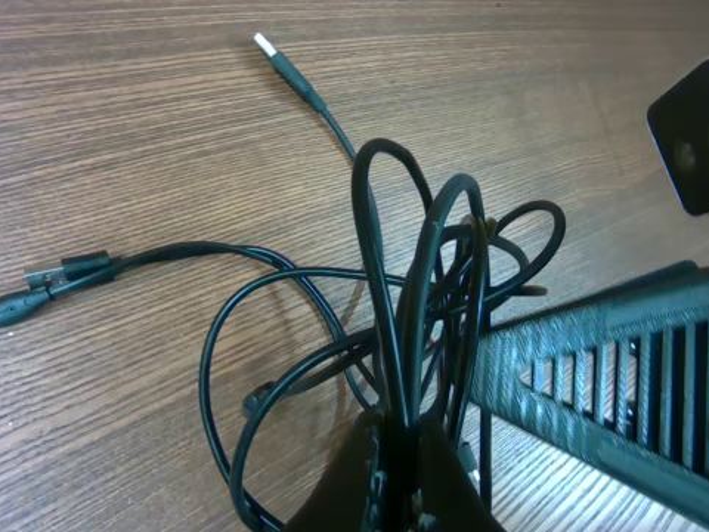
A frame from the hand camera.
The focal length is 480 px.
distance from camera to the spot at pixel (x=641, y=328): 109 mm.
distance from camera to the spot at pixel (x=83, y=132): 217 mm.
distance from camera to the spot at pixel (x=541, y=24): 381 mm.
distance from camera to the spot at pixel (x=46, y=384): 194 mm.
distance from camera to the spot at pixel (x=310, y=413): 235 mm.
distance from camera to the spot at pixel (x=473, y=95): 328 mm.
